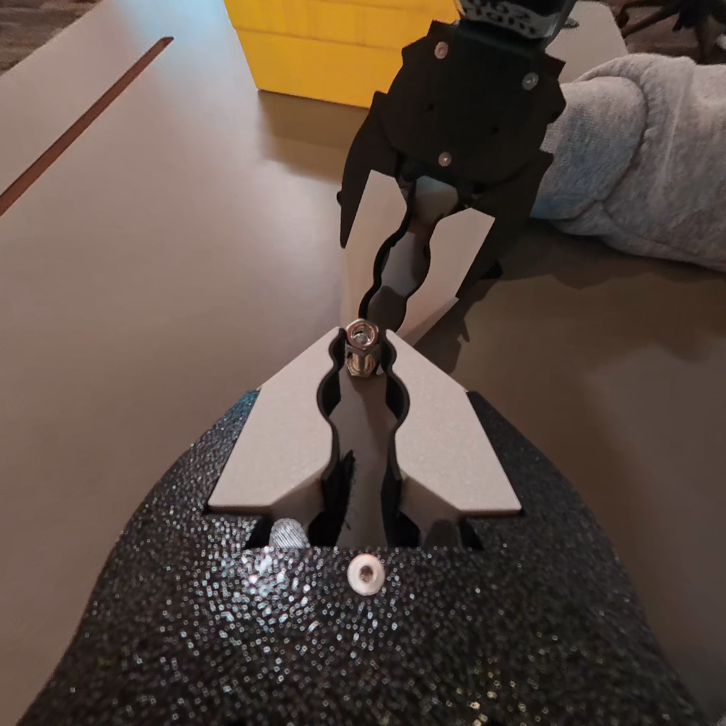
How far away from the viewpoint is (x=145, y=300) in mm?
222

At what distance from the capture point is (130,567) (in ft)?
0.176

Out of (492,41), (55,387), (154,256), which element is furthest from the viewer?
(154,256)

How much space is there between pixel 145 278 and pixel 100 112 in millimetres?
271

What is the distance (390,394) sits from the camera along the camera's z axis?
0.355 feet

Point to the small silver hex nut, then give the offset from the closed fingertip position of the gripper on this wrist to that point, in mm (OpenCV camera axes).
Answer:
(362, 338), offset (-1, 3, 4)

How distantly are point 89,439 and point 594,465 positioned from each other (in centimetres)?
28.6

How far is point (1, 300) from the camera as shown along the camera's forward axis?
0.226 m

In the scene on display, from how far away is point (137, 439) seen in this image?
17.8cm

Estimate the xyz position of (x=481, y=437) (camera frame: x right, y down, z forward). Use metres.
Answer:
(0.031, 0.020, 0.080)

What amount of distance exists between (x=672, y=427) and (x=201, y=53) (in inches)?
24.63

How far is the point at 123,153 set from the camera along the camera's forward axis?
11.96 inches

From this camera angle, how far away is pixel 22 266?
241mm

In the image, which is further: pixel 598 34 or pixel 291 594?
pixel 598 34

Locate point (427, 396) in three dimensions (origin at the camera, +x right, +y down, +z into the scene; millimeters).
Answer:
(20, 10, 93)

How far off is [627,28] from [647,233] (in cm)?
285.4

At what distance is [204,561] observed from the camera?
54 mm

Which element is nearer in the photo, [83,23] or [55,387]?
[55,387]
